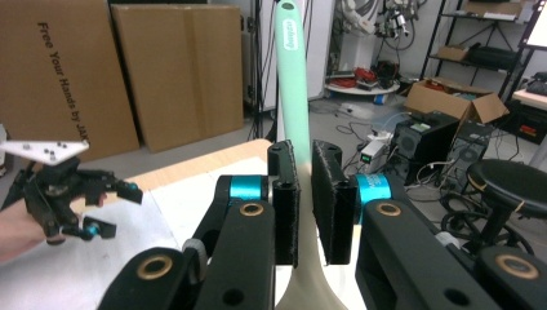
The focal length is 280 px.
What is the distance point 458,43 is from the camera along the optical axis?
264.2 cm

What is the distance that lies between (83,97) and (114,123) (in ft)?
0.763

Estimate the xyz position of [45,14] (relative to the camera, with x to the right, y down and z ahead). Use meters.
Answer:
(-1.146, -0.704, 1.405)

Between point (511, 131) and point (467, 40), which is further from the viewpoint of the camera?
point (467, 40)

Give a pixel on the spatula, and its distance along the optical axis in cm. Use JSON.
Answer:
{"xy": [293, 91], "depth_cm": 11.9}

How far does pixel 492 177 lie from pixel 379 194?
3.807ft

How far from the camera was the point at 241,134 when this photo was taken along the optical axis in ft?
7.309

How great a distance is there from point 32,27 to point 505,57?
3.209 metres

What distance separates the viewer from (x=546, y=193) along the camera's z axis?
90.1cm

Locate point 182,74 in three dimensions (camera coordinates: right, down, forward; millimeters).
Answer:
(-598, -530, 1849)

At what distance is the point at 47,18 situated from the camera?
141.6cm

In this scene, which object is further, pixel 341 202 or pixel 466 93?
pixel 466 93

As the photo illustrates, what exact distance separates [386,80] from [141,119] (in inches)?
93.32

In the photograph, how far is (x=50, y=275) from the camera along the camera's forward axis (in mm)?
414

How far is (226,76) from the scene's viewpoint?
2053 millimetres

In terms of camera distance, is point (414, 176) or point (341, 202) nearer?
point (341, 202)

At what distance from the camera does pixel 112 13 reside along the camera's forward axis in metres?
1.597

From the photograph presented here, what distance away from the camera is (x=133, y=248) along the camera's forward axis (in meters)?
0.459
